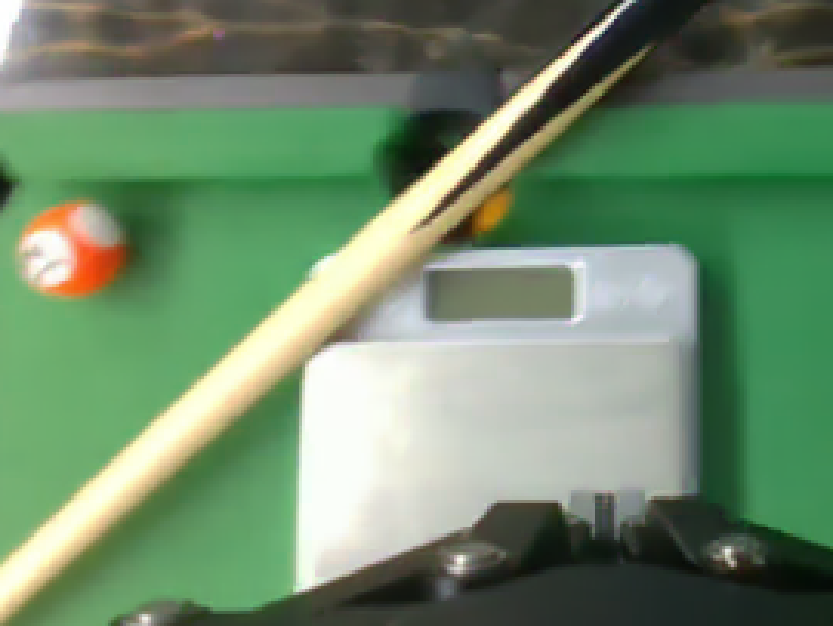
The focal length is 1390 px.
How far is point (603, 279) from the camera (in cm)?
37.2
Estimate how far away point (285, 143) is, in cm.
38.1
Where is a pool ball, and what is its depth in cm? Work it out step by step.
Pixel: (75, 238)
Edge pixels: (72, 201), (72, 294)
Size in the image = 294 - 201 = 93 px
Real size: about 2.5 cm
Distance = focal length * real size / size in the image = 1390 * 2.5 / 93 = 37.4 cm
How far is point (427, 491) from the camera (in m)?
0.366
